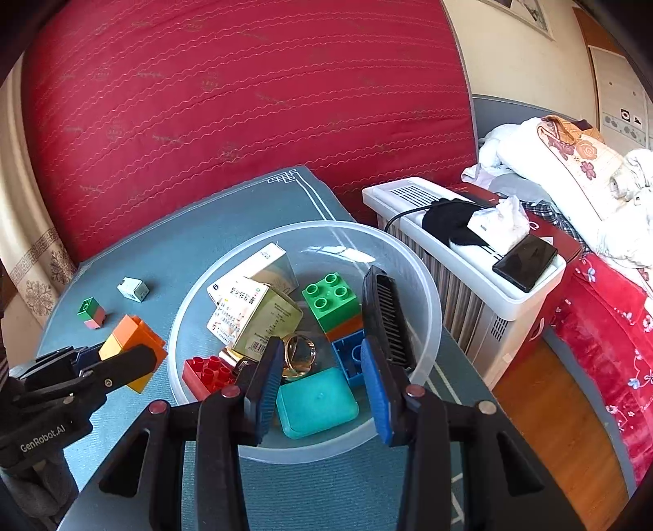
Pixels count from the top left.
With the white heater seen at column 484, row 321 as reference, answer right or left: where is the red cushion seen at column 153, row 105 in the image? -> left
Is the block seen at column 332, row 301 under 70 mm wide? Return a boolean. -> true
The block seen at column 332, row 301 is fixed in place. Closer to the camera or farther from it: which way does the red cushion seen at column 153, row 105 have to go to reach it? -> closer
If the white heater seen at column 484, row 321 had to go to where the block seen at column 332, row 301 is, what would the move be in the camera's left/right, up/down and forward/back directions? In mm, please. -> left: 300 mm, then up: 64 mm, then back: 226 mm
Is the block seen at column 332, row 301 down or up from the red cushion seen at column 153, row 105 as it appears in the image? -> down
